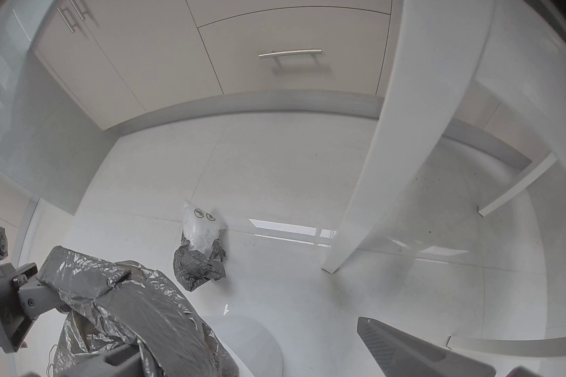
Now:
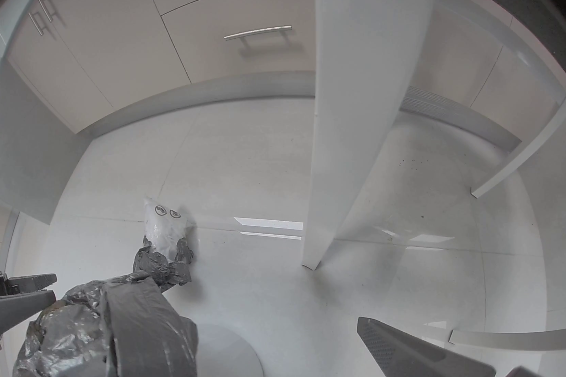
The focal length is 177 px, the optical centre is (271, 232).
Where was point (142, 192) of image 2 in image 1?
[175, 193]
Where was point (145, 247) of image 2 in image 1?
[183, 245]
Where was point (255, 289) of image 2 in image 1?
[280, 287]
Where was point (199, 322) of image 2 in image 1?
[228, 315]
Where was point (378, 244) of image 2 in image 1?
[389, 254]
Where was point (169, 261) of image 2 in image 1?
[207, 258]
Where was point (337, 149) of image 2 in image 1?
[367, 199]
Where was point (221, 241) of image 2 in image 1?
[251, 243]
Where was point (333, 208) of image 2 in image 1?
[358, 230]
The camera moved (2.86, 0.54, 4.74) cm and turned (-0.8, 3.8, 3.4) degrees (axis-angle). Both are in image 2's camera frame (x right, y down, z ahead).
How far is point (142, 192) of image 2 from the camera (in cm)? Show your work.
Same point in image 1: (175, 193)
Lens distortion: too large to triangulate
Depth by eye ≈ 41.7 cm
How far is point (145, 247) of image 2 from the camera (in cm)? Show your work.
Same point in image 1: (183, 245)
Lens distortion: too large to triangulate
Depth by eye ≈ 27.0 cm
